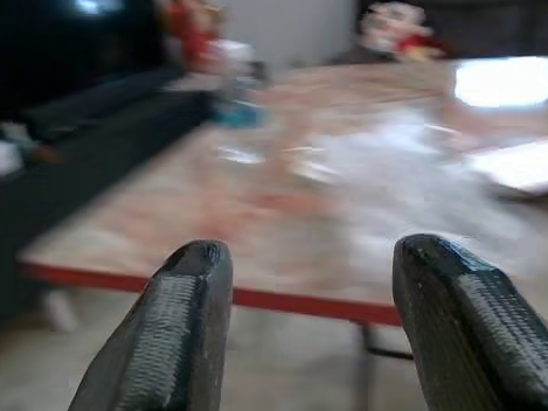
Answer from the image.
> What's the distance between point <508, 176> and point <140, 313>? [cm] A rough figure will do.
36 centimetres
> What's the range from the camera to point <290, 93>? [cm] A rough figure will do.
90 centimetres
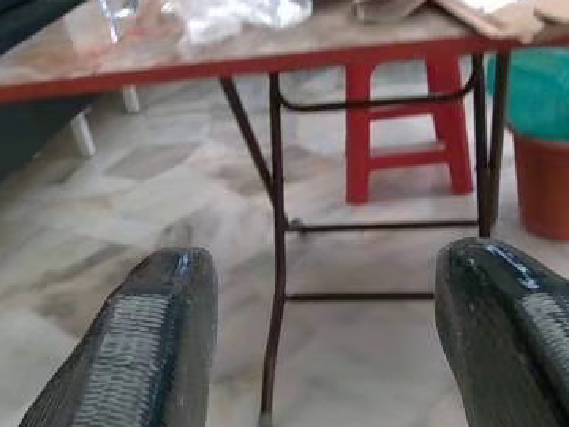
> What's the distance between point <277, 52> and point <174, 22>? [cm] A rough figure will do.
23 centimetres
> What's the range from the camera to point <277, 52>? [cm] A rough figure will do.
61 centimetres
